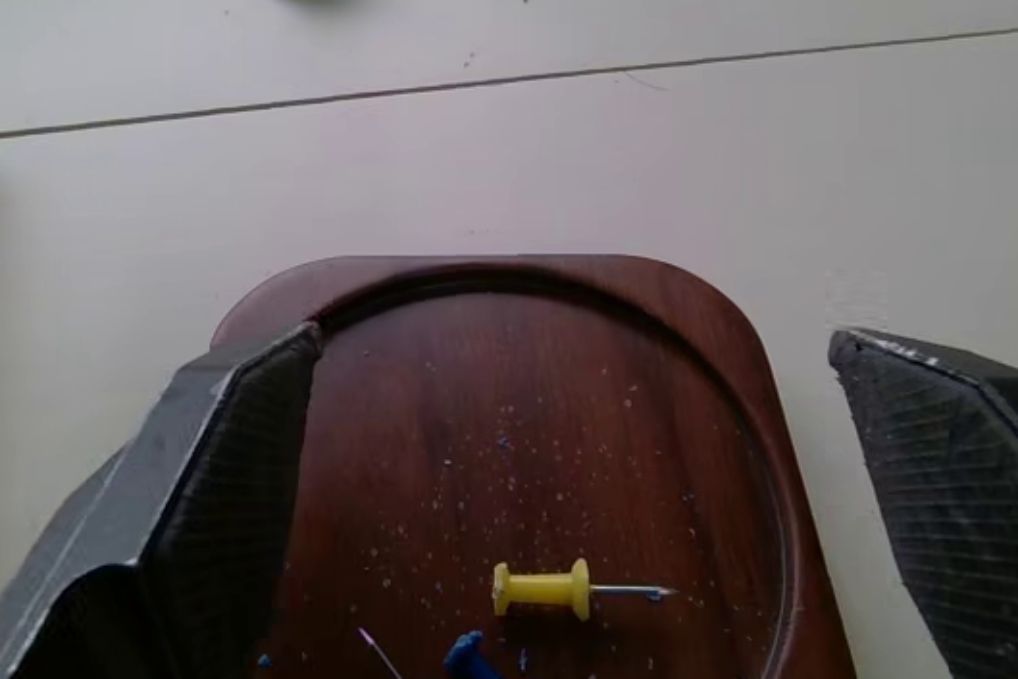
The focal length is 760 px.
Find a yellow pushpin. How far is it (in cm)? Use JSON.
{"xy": [545, 585], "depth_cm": 11.1}
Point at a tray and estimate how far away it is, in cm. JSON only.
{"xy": [718, 339], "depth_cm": 13.5}
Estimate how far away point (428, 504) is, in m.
0.121
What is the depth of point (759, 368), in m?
0.132
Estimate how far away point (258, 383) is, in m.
0.079
